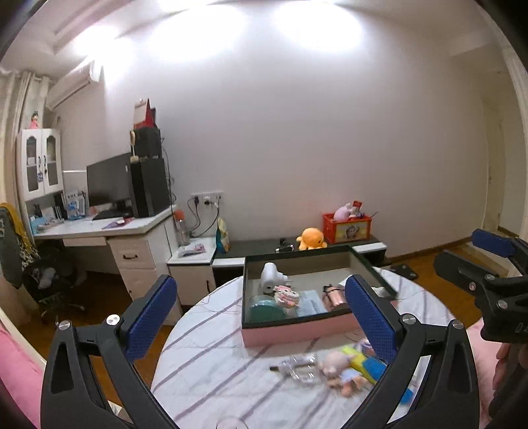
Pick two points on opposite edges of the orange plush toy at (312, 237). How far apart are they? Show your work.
Actual size ~ 18.6 cm
Edge pixels: (296, 240), (324, 236)
Size in the image = sqrt((324 - 296)**2 + (240 - 236)**2) = 28 px
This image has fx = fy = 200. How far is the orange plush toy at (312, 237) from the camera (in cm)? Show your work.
Depth = focal length * actual size / size in the image = 200 * 18.6 / 28 = 132.9 cm
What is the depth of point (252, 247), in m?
1.410
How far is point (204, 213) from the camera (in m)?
1.468
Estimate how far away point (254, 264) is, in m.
0.492
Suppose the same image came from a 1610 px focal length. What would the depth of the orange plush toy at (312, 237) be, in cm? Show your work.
Depth = focal length * actual size / size in the image = 1610 * 18.6 / 28 = 1069.5 cm
